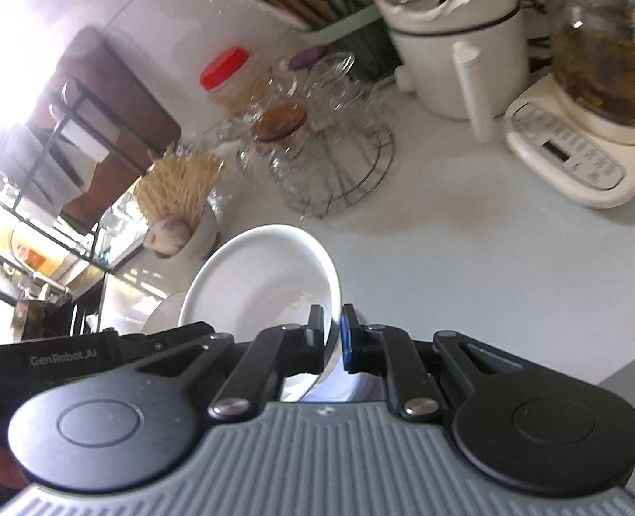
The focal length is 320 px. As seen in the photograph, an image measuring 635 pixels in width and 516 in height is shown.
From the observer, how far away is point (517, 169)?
0.290 meters

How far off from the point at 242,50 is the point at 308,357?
48.9cm

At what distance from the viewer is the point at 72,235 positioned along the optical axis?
61.3 centimetres

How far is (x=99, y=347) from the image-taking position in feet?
0.422

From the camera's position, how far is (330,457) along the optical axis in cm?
4.6

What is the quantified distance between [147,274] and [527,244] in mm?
599

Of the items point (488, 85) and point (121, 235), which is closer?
point (488, 85)

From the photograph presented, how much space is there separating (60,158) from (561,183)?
0.703 meters

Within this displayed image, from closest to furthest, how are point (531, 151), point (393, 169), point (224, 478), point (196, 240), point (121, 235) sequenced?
point (224, 478)
point (531, 151)
point (393, 169)
point (196, 240)
point (121, 235)

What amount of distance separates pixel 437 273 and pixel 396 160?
0.161 meters

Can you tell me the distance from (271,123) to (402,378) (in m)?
0.293

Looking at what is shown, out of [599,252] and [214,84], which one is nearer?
[599,252]

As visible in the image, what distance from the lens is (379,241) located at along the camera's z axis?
0.343 metres

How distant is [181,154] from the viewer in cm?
44.9

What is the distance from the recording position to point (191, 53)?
44.6 centimetres

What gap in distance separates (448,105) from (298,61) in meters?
0.196

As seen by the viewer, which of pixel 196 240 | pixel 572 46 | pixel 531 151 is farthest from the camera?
pixel 196 240

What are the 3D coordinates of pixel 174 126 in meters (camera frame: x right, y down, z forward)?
(-0.260, -0.232, 0.506)

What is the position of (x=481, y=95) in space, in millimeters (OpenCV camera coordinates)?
(157, -153, 252)

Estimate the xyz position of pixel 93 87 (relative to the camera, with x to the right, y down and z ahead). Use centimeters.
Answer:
(-38.7, -28.0, 39.6)

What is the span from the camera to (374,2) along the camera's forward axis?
1.098 ft

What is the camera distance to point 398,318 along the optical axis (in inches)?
11.64
